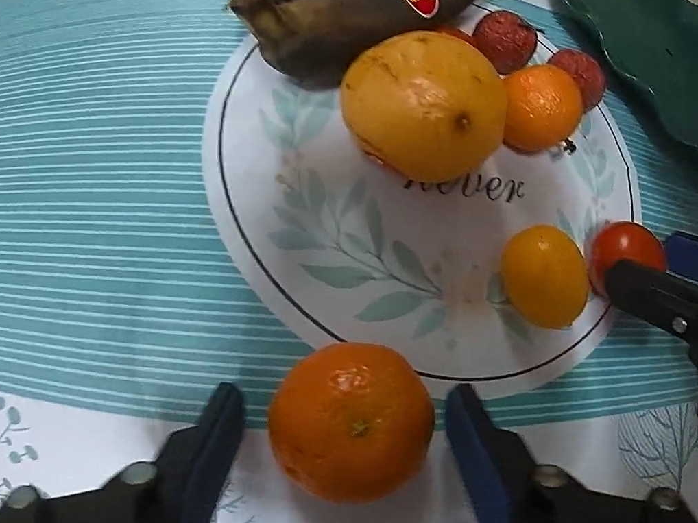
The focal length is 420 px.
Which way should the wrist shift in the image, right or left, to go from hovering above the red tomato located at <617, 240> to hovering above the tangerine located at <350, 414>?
Left
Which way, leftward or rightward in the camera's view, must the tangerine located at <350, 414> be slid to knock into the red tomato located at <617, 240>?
Rightward
